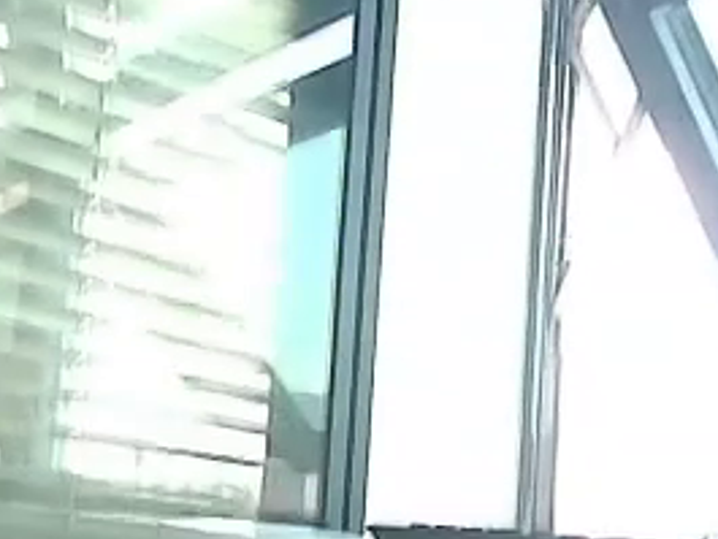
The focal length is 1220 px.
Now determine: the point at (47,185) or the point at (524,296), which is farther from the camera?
the point at (524,296)
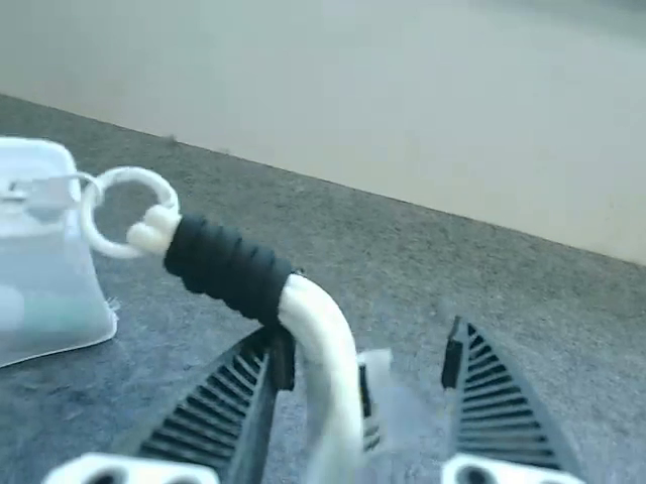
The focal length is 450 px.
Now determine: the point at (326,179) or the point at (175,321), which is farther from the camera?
the point at (326,179)
